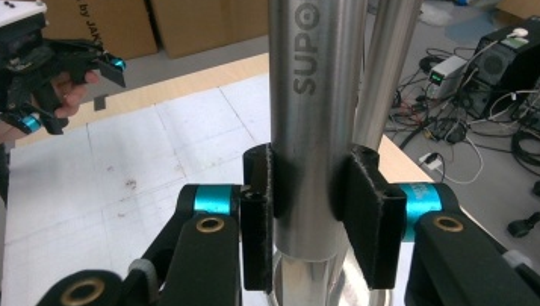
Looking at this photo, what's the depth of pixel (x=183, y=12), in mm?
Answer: roughly 1877 millimetres
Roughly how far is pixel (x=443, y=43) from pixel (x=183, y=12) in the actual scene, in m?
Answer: roughly 1.635 metres
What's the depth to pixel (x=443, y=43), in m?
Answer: roughly 2.116 metres
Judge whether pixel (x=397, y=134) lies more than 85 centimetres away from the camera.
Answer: yep
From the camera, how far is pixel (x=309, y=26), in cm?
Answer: roughly 8.0 centimetres
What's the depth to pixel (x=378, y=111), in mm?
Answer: roughly 196 millimetres
